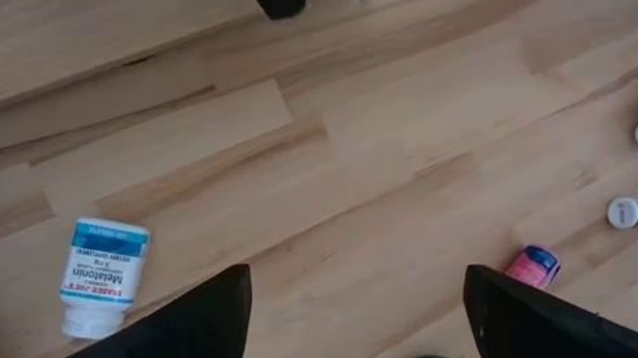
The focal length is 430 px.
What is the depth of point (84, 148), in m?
0.329
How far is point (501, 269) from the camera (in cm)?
44.5
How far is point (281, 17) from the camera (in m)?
0.214
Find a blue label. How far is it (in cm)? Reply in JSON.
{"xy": [103, 276], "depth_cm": 29.9}
